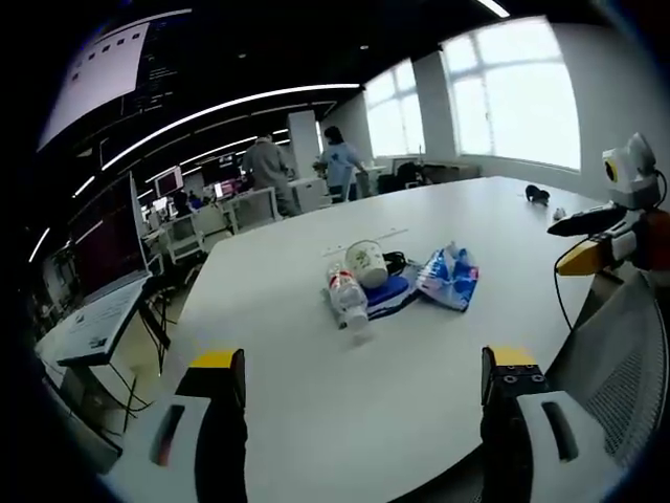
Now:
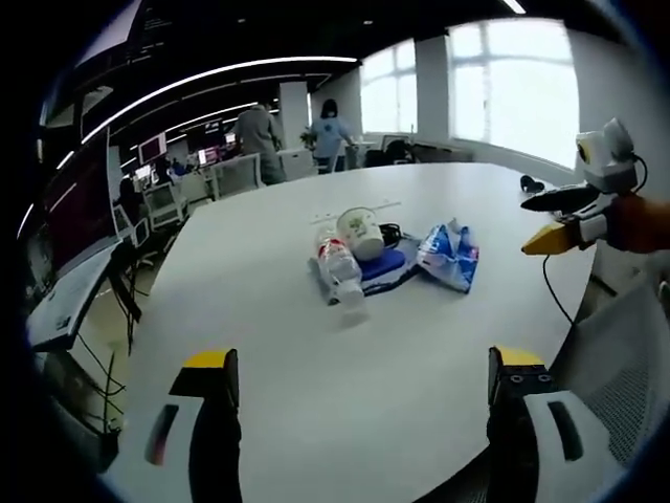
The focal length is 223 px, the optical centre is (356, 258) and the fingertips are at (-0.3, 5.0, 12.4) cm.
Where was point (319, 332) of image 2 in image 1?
[328, 356]
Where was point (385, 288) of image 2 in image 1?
[390, 312]
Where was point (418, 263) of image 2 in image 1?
[418, 287]
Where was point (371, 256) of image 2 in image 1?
[376, 284]
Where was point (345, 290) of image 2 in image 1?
[352, 316]
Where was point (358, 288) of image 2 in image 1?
[363, 313]
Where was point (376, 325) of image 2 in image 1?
[380, 346]
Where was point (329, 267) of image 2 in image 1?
[339, 296]
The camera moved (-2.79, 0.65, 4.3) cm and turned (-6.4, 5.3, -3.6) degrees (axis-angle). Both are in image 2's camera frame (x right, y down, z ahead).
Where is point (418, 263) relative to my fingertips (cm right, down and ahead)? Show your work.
In image 1: (418, 287)
Lens distortion: small
Corrected for the turn = (418, 287) rotated by (6.4, -5.3, 3.6) degrees = (395, 265)
Disparity in x = 395 - 418 = -23 px
Pixels from centre = 395 - 356 = 39 px
Depth = (focal length * move right - pixels from centre * move ahead) / disparity = (223 * (-2.79) - 39 * 4.3) / (-23) = (-622.17 - 167.7) / (-23) = -789.87 / (-23) = 34.3 cm
Right of the camera ~ 9.8 cm
Down from the camera ~ 0.7 cm
Offset = (right, down, depth) - fingertips = (9.8, 0.7, 34.3) - (-0.3, 5.0, 12.4) = (10.1, -4.3, 21.9) cm
Between the fingers? no
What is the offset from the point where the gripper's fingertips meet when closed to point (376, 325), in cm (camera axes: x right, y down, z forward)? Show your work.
In image 1: (380, 346)
Lens distortion: small
Corrected for the turn = (380, 346) rotated by (6.4, -5.3, 3.6) degrees = (354, 319)
Disparity in x = 354 - 376 = -22 px
Pixels from centre = 354 - 356 = -2 px
Depth = (focal length * move right - pixels from centre * move ahead) / disparity = (223 * (-2.79) - (-2) * 4.3) / (-22) = (-622.17 - (-8.6)) / (-22) = -613.57 / (-22) = 27.9 cm
Right of the camera ~ 2.6 cm
Down from the camera ~ 8.6 cm
Offset = (right, down, depth) - fingertips = (2.6, 8.6, 27.9) - (-0.3, 5.0, 12.4) = (2.9, 3.6, 15.5) cm
Between the fingers? no
